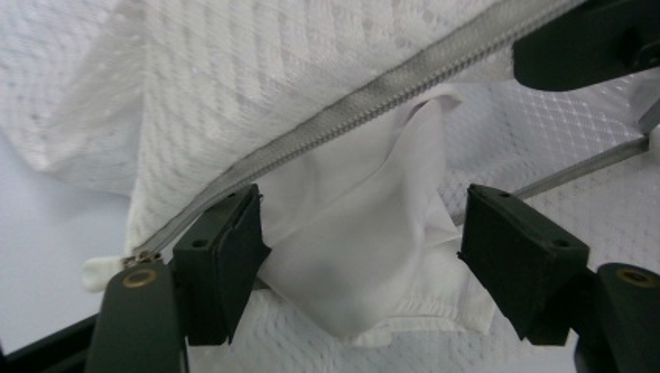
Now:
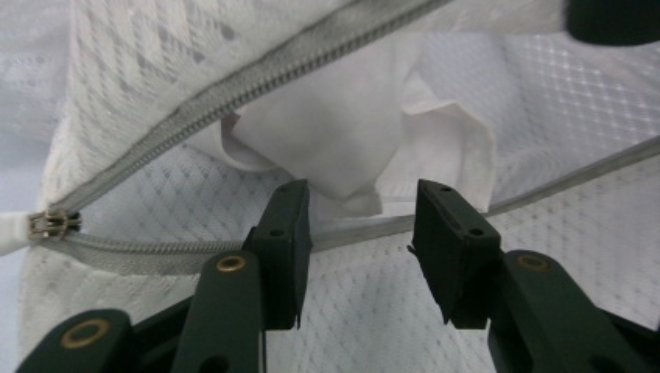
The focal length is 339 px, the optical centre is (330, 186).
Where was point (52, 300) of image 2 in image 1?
hidden
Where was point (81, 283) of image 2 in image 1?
hidden
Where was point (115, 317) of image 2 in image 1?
on the gripper
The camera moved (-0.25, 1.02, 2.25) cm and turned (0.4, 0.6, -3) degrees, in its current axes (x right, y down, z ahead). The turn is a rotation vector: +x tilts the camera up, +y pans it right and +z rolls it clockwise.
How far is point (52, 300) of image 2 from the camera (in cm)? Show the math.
Match in image 1: hidden, so can't triangulate
Estimated depth ~ 8.5 cm
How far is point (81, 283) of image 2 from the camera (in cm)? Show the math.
Match in image 1: hidden, so can't triangulate
Estimated depth ~ 8.6 cm
